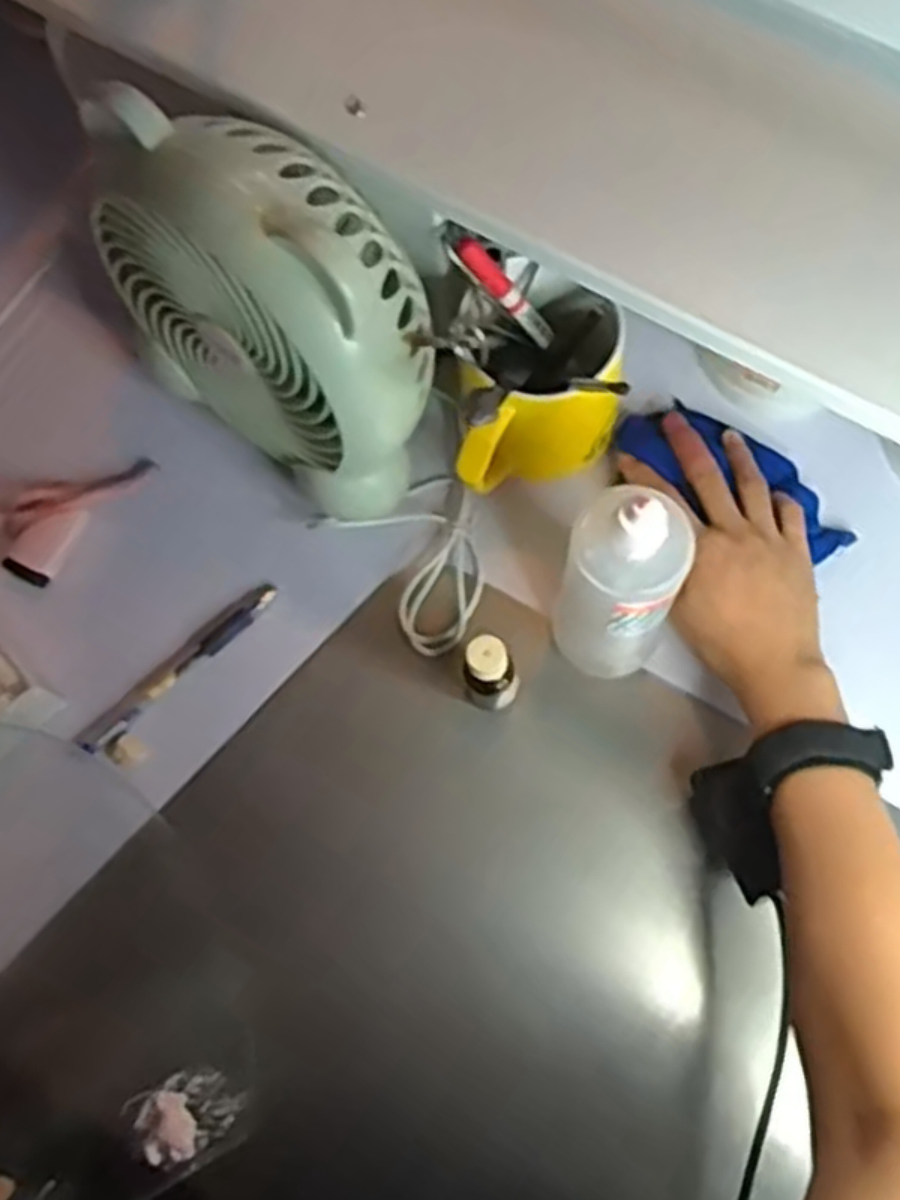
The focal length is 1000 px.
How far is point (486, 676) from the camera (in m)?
0.497
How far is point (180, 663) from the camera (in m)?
0.544
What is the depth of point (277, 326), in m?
0.456
